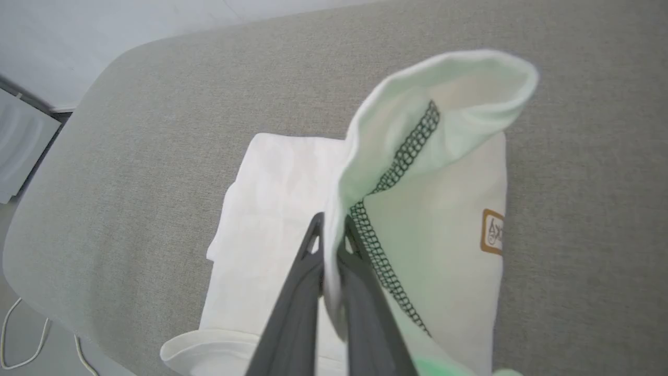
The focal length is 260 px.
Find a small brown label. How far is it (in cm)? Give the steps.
Position in the image: (493, 233)
Opposite edges: (491, 252), (494, 210)
Span in pixels = √((494 − 491)² + (252 − 210)²) = 42 px
True span ≈ 2.4 cm
Distance from the camera = focal length × true span / span in pixels = 260 × 2.4 / 42 = 14.9 cm
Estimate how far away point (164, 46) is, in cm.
43.9
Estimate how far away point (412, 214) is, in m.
0.14
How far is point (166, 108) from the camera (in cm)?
32.5
